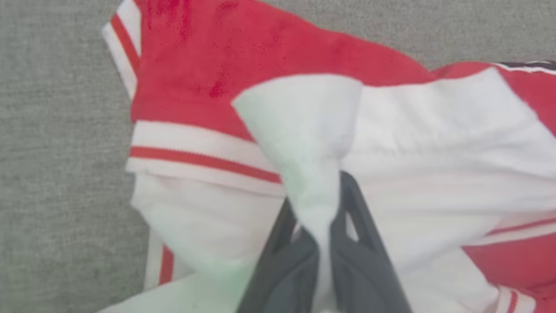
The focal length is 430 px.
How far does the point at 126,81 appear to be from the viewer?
0.163 meters

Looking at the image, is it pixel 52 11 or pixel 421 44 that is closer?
pixel 52 11

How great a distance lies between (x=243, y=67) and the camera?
0.162m

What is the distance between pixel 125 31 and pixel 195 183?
64 mm

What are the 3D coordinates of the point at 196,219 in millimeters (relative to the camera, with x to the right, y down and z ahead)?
(-26, 20, 145)

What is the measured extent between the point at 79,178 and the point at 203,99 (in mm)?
48

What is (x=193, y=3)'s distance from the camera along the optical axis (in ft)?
0.540

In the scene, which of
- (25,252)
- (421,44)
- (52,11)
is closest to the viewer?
(25,252)

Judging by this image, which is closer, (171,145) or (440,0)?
(171,145)

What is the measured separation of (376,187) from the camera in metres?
0.119

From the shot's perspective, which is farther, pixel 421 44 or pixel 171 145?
pixel 421 44

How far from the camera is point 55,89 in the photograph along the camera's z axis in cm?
15.8

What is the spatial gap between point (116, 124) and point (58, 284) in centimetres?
5.4

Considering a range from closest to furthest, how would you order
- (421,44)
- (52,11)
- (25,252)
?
(25,252), (52,11), (421,44)

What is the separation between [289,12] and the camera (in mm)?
186

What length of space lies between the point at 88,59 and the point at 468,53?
166mm

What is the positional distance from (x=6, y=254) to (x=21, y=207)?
0.58 inches

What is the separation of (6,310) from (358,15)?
0.170 metres

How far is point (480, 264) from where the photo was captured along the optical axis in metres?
0.168

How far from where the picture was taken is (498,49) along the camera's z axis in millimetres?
205

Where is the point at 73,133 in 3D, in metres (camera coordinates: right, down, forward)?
(-0.068, -0.008, 0.154)

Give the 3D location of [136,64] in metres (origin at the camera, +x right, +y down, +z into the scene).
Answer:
(-0.050, -0.033, 0.163)

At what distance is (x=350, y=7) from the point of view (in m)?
0.193
